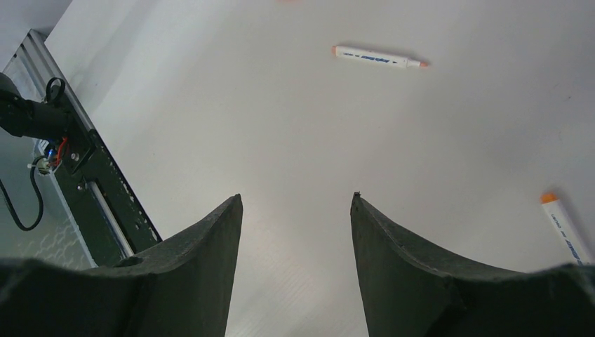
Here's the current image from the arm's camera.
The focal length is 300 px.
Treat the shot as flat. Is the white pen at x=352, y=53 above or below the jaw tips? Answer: above
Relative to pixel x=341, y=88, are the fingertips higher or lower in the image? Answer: lower
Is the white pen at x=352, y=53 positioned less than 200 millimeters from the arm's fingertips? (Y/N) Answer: N
